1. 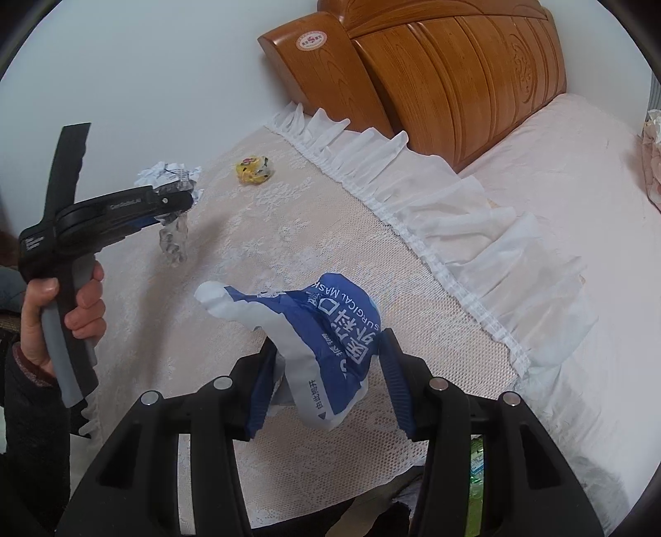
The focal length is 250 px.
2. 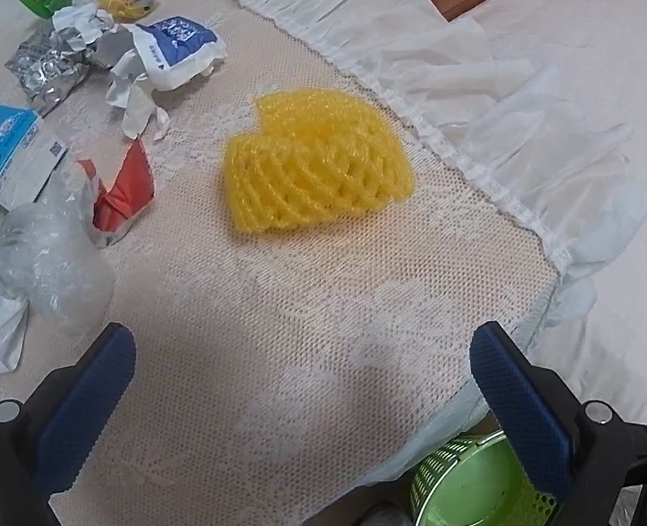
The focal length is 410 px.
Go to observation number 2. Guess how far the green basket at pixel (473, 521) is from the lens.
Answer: 578 millimeters
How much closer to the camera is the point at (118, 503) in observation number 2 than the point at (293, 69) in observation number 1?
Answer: 171 millimeters
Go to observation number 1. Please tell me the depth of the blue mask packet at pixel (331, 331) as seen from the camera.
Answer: 113 millimeters
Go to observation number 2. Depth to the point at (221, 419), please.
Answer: 172 millimeters
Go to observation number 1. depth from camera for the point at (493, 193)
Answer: 536 millimeters
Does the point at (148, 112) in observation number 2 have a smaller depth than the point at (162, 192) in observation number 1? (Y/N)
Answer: N
